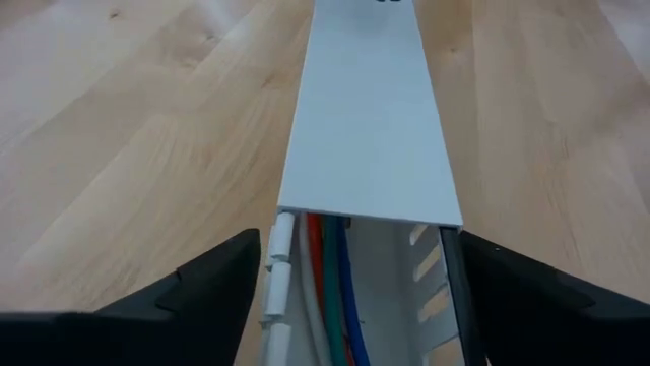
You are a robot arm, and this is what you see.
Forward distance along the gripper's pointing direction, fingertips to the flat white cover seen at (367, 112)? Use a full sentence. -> The fingertips would draw level with the flat white cover seen at (367, 112) after a forward move of 17 mm.
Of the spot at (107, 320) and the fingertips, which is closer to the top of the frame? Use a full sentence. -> The fingertips are nearer the top of the frame than the spot at (107, 320).
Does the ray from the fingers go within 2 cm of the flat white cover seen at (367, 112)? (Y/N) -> N.
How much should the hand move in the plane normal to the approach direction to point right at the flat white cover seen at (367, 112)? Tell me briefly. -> It's 3 mm to the right and 41 mm up.
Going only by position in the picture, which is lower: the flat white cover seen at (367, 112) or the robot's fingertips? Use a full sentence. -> In the picture, the robot's fingertips appear lower than the flat white cover seen at (367, 112).
